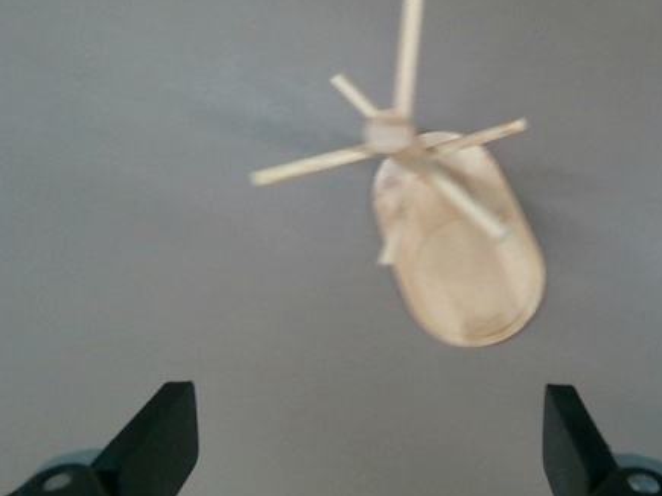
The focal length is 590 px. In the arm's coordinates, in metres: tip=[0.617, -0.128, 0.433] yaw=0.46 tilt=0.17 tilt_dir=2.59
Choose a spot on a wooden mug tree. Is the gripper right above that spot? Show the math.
Wooden mug tree: at (460, 250)
Going straight down, the gripper lands at: (436, 279)
Gap right in the picture ≈ 0.024 m
Gap up in the picture ≈ 0.028 m
Picture right, in the arm's axes = (cos(yaw), sin(yaw)) = (cos(0.46), sin(0.46)) = (0.896, 0.444)
Picture up, in the arm's axes = (-sin(yaw), cos(yaw)) = (-0.444, 0.896)
Move = gap right × picture right + gap up × picture up = 0.024 × (0.896, 0.444) + 0.028 × (-0.444, 0.896) = (0.009, 0.036) m
New position = tip + move = (0.617, -0.128) + (0.009, 0.036) = (0.626, -0.092) m
Distance to move = √(0.009² + 0.036²) = 0.037 m
Lined up (within 0.02 m)? 0.037 ≥ 0.02, so no
